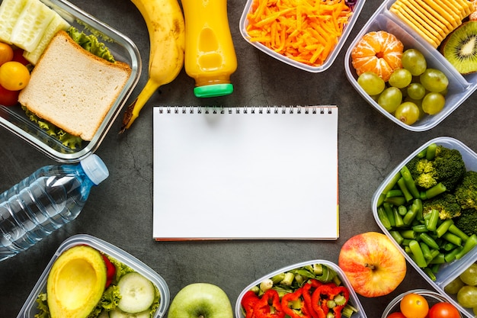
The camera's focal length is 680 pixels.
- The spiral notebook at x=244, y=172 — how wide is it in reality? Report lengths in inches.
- roughly 8.3 in
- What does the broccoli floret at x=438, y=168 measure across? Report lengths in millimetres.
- Somewhere near 60 mm.
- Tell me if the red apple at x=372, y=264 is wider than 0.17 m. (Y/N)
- N
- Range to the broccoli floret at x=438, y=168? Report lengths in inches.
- It's roughly 29.1 in from the lens.
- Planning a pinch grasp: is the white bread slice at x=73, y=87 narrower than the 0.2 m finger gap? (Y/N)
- Y
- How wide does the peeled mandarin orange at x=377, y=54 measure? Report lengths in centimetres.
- 5.8 cm, roughly.
